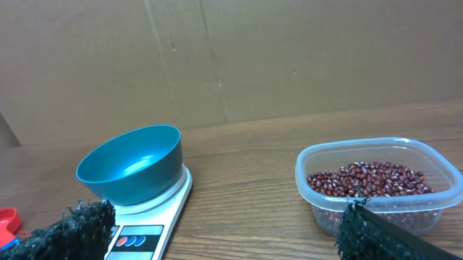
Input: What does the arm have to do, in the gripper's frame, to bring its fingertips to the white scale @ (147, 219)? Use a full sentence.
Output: In gripper coordinates, the offset from the fingertips to the white scale @ (147, 219) is 12.2 cm left, 19.2 cm down and 18.3 cm forward.
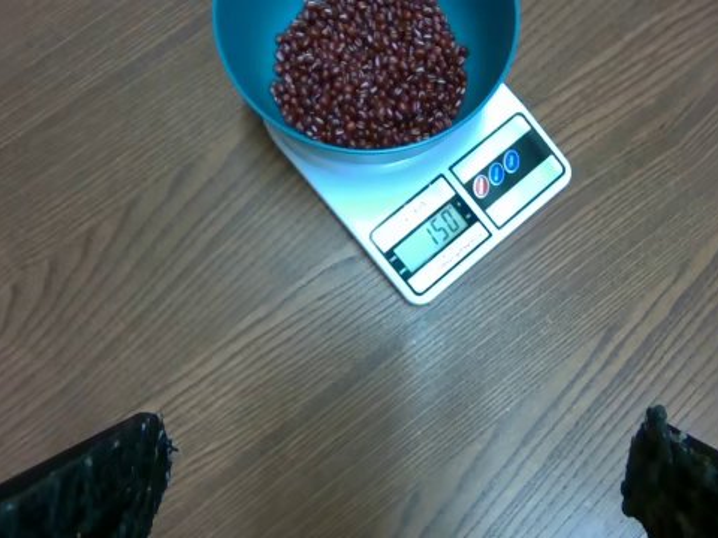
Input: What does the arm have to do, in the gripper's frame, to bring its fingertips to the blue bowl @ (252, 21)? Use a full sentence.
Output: In gripper coordinates, the offset from the fingertips to the blue bowl @ (252, 21) is 9.3 cm left, 7.9 cm up and 25.8 cm forward.
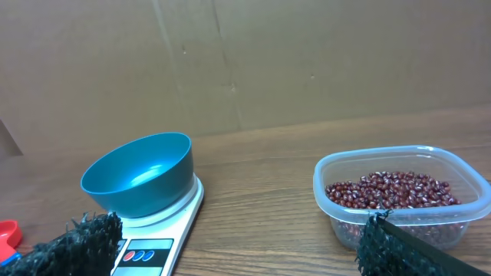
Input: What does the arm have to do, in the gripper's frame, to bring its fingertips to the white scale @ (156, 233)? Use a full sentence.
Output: In gripper coordinates, the offset from the fingertips to the white scale @ (156, 233) is 12.1 cm left, 19.2 cm down and 18.3 cm forward.
